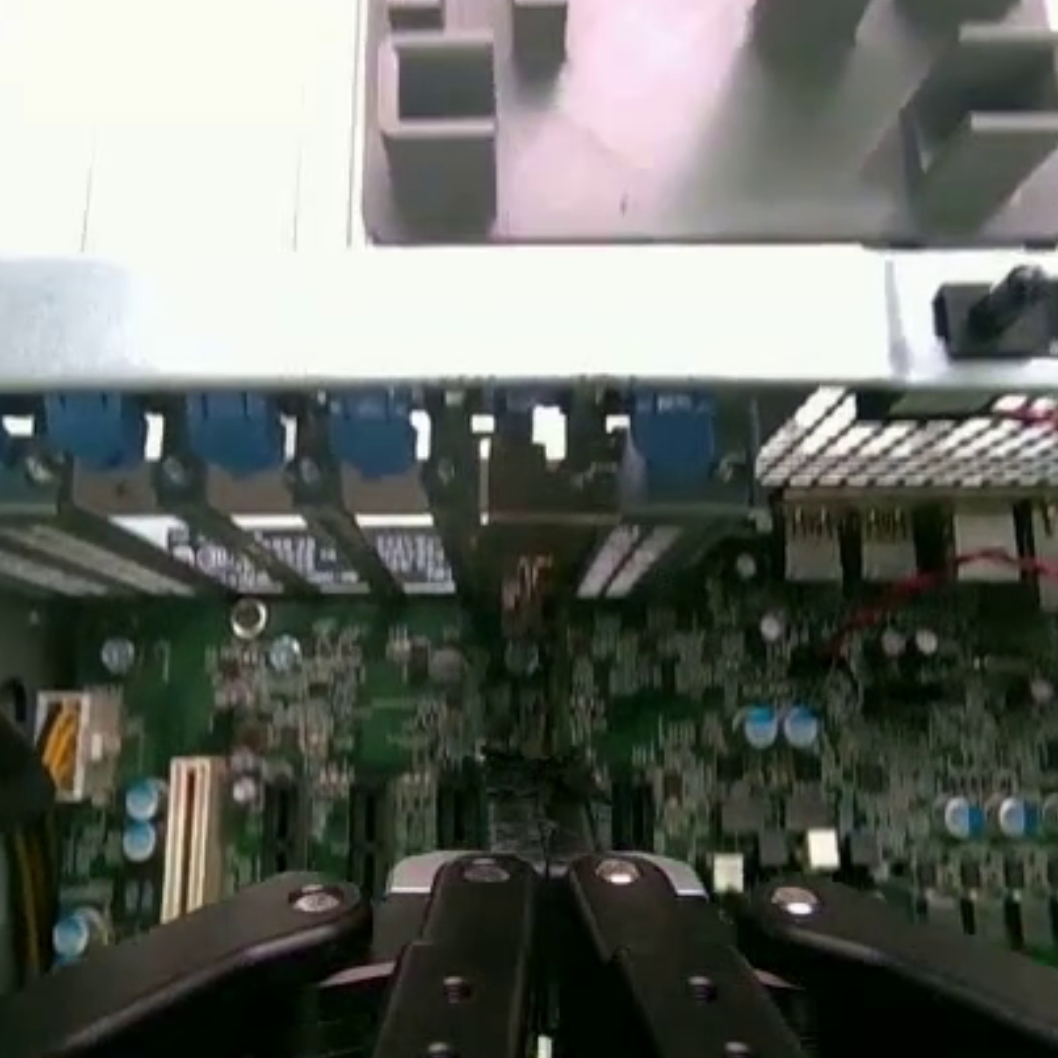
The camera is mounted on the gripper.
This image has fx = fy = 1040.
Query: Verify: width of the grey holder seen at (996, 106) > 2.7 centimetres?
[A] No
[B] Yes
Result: [B] Yes
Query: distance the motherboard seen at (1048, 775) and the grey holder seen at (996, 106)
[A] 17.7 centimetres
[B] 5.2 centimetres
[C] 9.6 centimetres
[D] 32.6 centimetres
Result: [A] 17.7 centimetres
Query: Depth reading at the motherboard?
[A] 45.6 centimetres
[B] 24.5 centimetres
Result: [B] 24.5 centimetres
